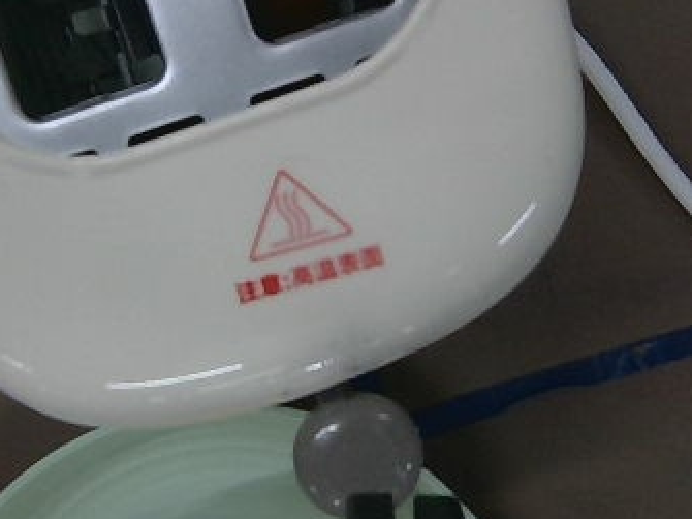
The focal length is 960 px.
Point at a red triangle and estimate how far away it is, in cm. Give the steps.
Location: (300, 220)
Edges: (267, 258), (318, 197)
Apparent size = sqrt((318 - 267)^2 + (258 - 197)^2) = 80 px
Real size ≈ 1.3 cm
Distance from the camera = focal length * real size / apparent size = 960 * 1.3 / 80 = 15.6 cm
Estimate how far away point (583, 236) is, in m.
0.319
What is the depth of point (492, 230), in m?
0.161
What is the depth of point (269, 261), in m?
0.159
